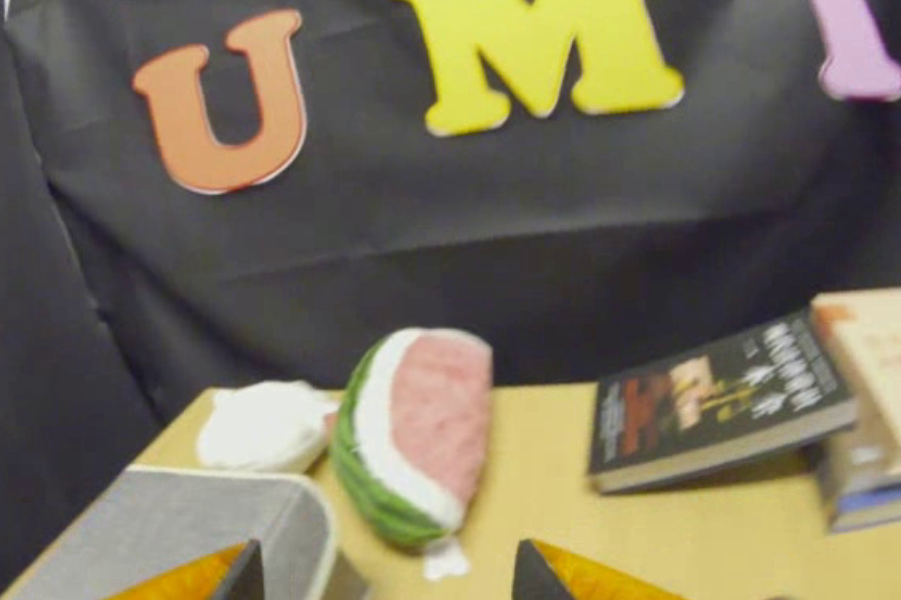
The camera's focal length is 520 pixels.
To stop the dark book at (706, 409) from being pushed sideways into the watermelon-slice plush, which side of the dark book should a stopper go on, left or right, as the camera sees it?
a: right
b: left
b
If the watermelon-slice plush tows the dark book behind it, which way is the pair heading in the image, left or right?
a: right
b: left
b
